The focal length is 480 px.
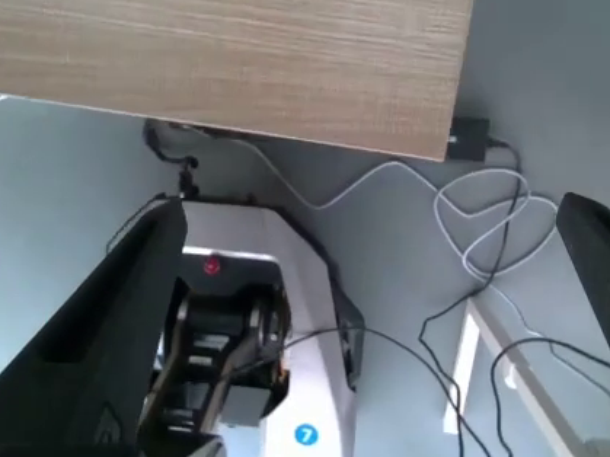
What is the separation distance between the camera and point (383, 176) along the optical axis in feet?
3.47

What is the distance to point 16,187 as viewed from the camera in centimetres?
116.6

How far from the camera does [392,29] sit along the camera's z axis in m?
0.34

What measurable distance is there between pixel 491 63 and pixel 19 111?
106.5cm

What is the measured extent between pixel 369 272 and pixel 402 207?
17.0cm

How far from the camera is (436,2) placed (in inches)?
12.96

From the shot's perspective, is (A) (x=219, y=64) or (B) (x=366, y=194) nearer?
(A) (x=219, y=64)

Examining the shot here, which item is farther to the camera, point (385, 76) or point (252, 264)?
point (252, 264)

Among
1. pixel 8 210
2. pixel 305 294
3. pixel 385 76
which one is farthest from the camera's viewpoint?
pixel 8 210

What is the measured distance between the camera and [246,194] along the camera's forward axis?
3.623 ft

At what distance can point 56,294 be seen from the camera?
1187mm

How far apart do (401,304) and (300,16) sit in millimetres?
860

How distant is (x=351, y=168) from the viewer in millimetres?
1064

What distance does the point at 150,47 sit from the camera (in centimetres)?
36.0

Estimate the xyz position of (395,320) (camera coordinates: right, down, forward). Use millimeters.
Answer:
(214, 217, 1110)

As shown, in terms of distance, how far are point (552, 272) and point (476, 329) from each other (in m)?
0.21

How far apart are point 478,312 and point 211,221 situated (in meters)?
0.60

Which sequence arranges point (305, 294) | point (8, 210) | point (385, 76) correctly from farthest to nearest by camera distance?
point (8, 210), point (305, 294), point (385, 76)

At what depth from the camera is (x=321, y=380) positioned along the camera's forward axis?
0.94 metres

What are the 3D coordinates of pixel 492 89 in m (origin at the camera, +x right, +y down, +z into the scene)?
(0.404, -0.298, 1.006)

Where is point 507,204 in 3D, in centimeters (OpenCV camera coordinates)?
(44.6, -5.3, 102.8)

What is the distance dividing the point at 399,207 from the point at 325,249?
195 millimetres
